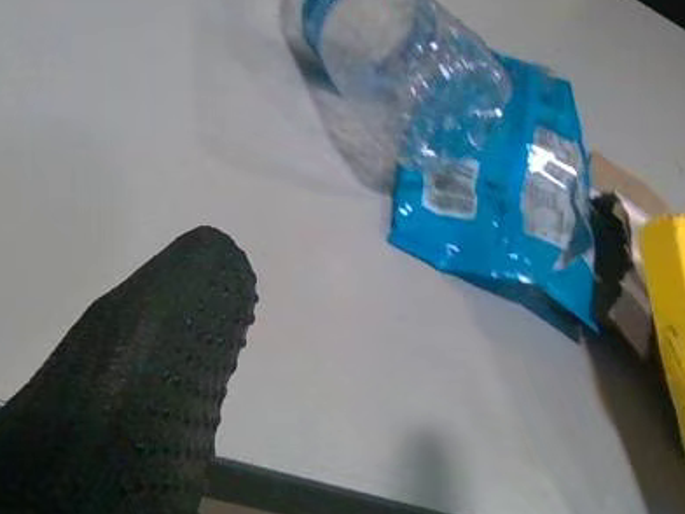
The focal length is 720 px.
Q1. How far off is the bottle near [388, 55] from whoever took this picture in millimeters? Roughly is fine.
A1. Roughly 228 mm from the viewpoint.

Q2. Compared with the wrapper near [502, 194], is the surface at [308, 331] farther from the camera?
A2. nope

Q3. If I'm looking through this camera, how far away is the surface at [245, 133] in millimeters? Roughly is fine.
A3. Estimated at 240 mm.

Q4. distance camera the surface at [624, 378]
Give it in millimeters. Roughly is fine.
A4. Estimated at 238 mm.

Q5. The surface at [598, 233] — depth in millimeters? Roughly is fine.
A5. Depth: 263 mm.

